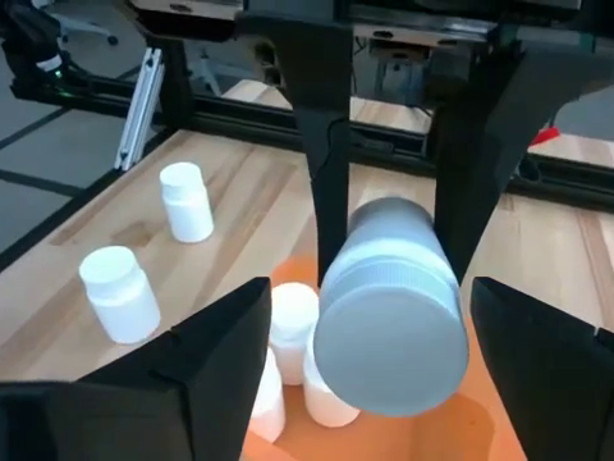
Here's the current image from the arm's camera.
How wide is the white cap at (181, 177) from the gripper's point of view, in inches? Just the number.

1.3

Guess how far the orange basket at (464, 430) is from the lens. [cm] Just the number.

28.1

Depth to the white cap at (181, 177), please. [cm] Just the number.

37.0

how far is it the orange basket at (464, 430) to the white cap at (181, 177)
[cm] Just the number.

30.4

